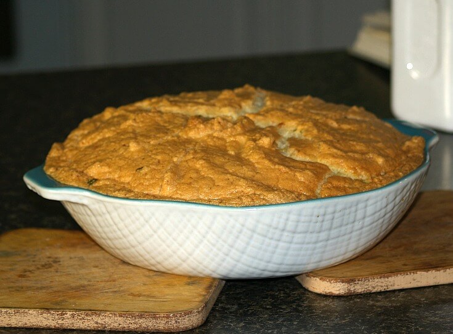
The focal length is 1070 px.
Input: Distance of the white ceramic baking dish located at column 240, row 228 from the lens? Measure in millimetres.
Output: The camera's distance to the white ceramic baking dish located at column 240, row 228 comes out to 703 mm.
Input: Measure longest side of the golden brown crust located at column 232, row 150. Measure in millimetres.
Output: Measured end to end, the golden brown crust located at column 232, row 150 is approximately 268 mm.
